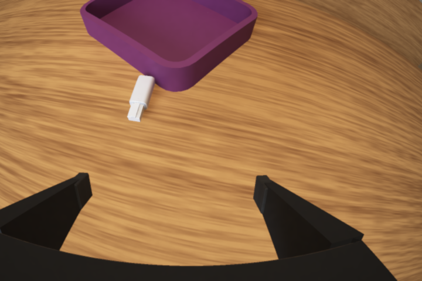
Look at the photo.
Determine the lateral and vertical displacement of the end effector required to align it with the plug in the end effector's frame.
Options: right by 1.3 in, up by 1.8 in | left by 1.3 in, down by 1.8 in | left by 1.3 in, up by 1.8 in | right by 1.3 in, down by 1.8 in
left by 1.3 in, up by 1.8 in
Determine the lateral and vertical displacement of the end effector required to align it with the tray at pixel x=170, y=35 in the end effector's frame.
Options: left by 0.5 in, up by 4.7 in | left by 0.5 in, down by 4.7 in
left by 0.5 in, up by 4.7 in
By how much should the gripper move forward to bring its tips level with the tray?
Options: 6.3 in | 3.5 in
6.3 in
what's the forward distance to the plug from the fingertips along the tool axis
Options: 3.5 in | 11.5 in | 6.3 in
3.5 in
